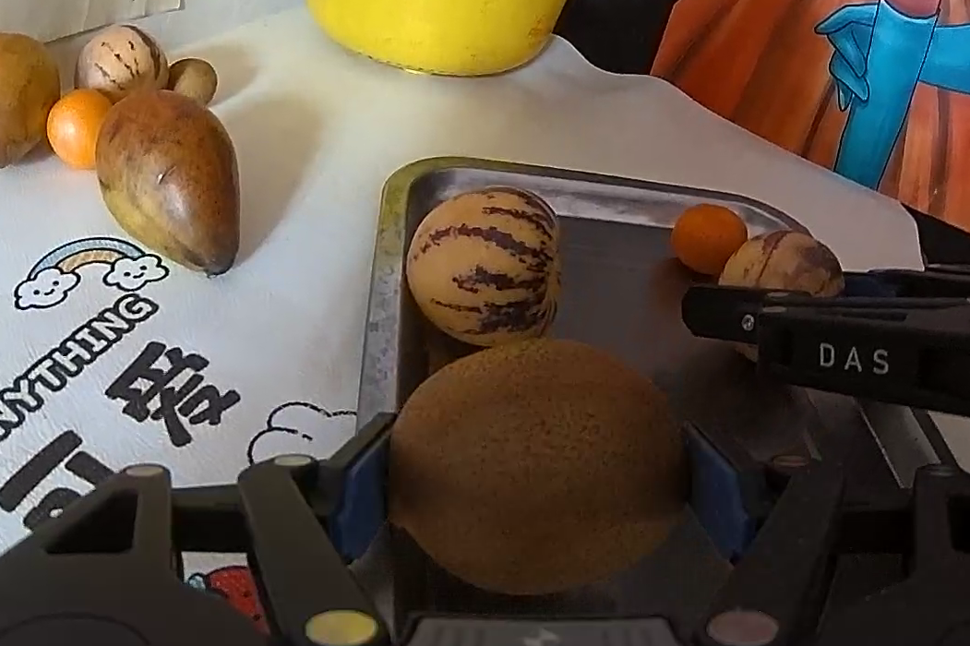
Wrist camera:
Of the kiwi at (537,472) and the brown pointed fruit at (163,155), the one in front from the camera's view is the kiwi.
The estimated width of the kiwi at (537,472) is 57 millimeters.
